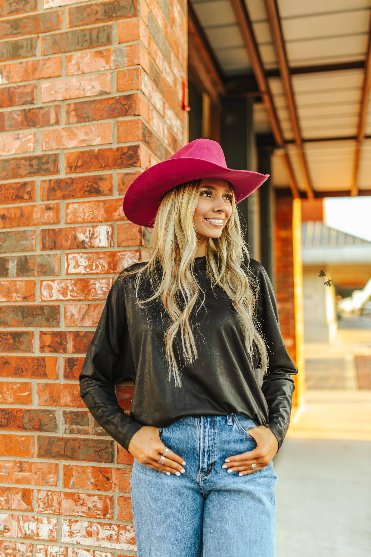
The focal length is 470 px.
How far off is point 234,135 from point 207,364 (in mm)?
3065

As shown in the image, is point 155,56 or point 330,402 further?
point 330,402

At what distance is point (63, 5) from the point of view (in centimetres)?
188

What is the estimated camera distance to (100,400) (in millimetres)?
1481

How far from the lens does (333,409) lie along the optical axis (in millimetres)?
7566

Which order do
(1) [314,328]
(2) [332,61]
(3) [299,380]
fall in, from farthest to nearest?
(1) [314,328] > (3) [299,380] > (2) [332,61]

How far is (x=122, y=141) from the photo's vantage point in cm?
180

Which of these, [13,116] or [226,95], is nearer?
[13,116]

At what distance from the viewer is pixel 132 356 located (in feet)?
5.29

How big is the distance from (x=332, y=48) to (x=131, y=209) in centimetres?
272

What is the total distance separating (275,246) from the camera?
7387 millimetres

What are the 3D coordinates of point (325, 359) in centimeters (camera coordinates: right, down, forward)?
(469, 270, 1558)

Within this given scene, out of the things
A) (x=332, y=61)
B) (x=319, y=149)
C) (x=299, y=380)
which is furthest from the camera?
(x=299, y=380)

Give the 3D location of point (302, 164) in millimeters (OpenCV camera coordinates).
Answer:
(1473, -1431, 5867)

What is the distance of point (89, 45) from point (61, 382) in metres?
1.33

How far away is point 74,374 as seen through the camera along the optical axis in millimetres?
1802

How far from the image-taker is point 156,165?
1.49 m

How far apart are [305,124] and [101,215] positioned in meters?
3.63

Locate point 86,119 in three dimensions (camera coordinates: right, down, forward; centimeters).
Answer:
(-39, -63, 184)

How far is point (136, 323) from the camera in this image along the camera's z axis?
146 centimetres

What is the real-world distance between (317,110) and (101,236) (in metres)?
3.44

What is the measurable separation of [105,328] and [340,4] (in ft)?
9.01

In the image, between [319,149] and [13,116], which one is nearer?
[13,116]
